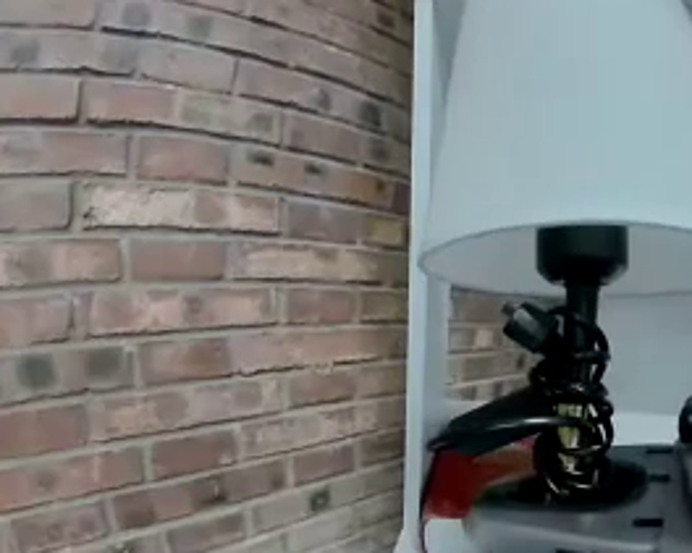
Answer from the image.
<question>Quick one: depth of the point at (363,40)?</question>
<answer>Around 620 mm.</answer>
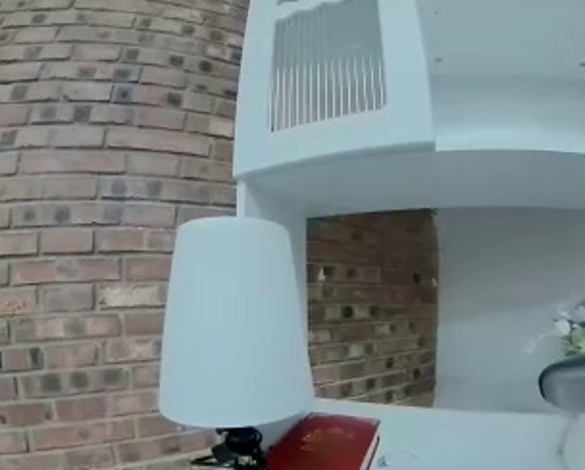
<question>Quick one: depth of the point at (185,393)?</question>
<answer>Around 206 mm.</answer>
